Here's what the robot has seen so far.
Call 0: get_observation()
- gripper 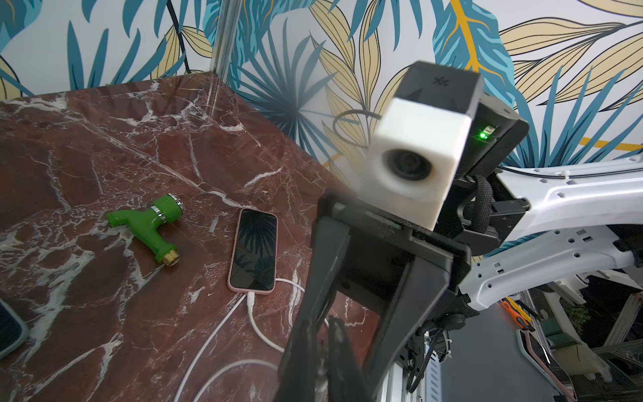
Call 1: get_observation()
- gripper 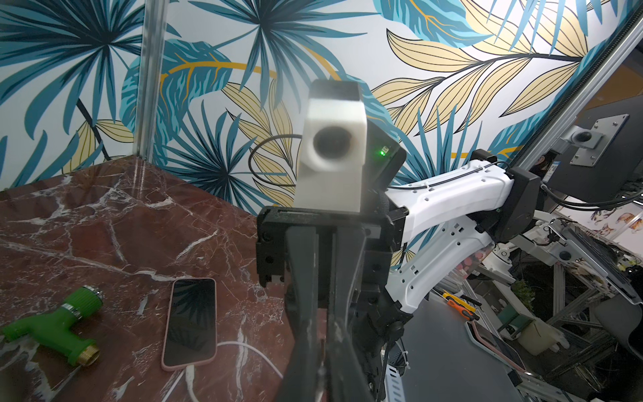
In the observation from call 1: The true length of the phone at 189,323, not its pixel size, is 5.7in.
